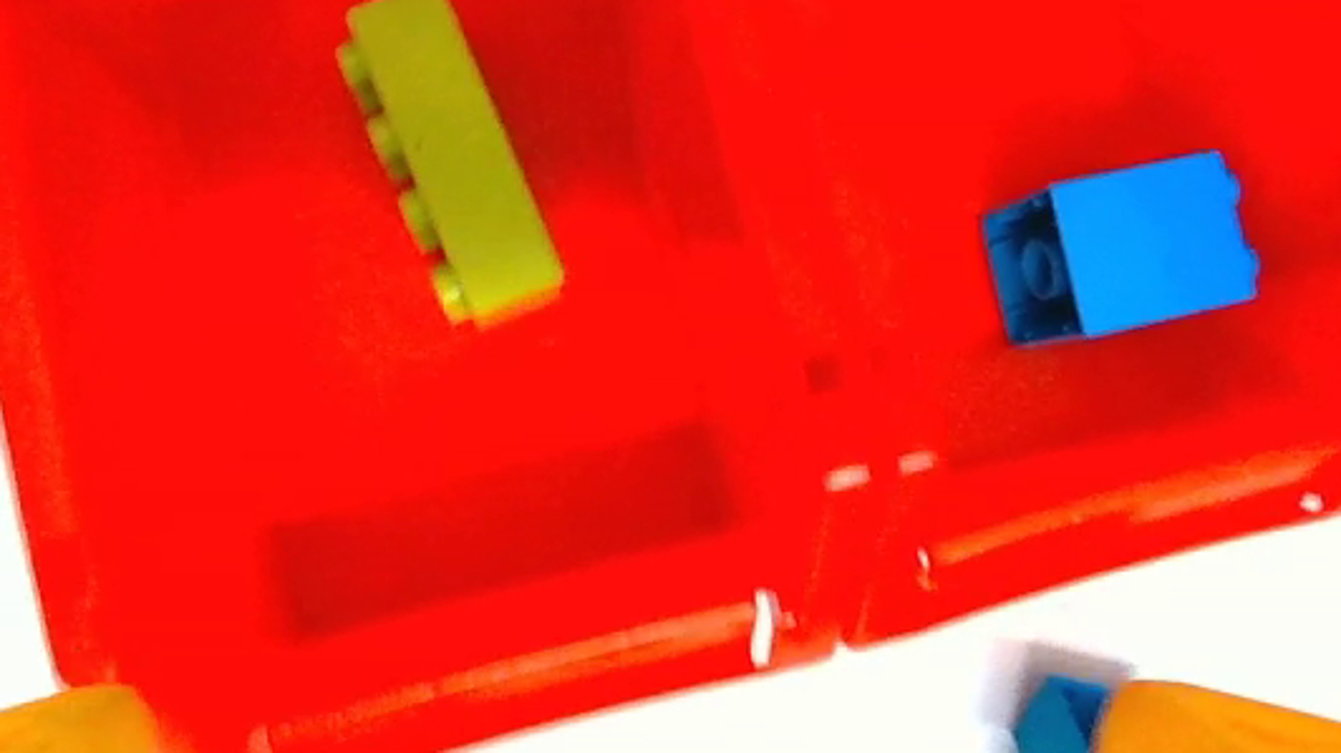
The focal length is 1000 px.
If the aim is to nudge the big blue brick at (1100, 255) so it ends up nearer the studs-up green brick at (439, 142), should the gripper contact the big blue brick at (1100, 255) on its left or right side from the camera's perspective? Answer: right
Reading this image like a line of Arabic text, which would you reach first, the studs-up green brick at (439, 142) or the big blue brick at (1100, 255)? Answer: the big blue brick
